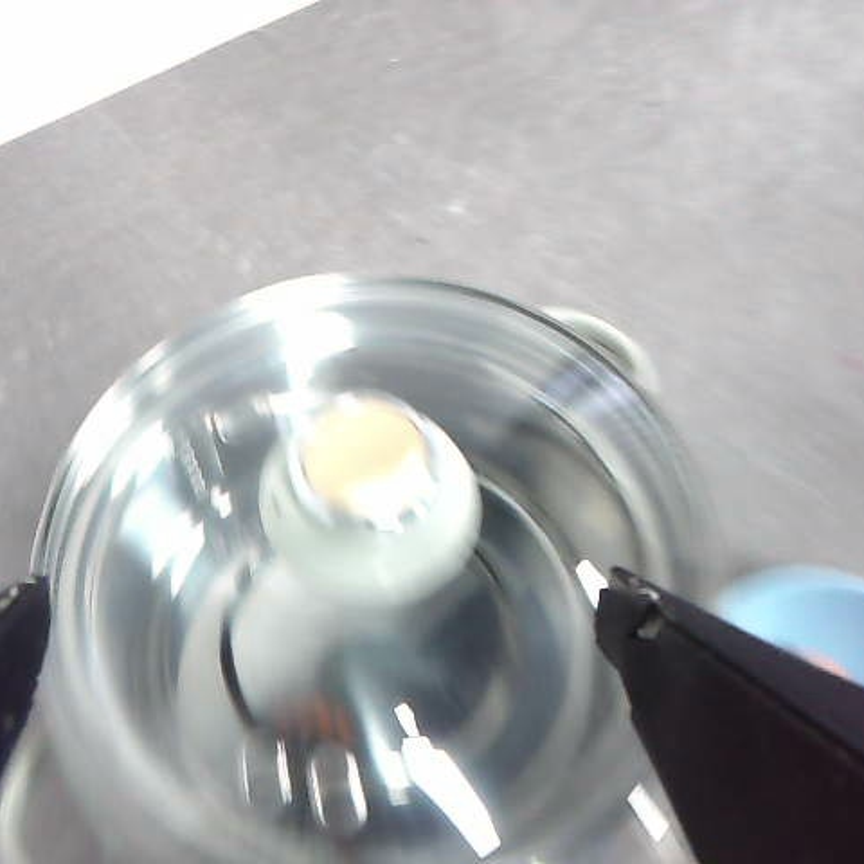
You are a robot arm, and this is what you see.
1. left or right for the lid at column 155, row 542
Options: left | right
left
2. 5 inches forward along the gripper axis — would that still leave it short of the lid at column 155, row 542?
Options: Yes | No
Yes
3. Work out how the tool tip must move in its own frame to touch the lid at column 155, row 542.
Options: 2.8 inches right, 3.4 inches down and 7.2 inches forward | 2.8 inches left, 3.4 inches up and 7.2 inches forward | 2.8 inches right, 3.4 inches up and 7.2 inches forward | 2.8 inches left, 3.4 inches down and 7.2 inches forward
2.8 inches left, 3.4 inches down and 7.2 inches forward
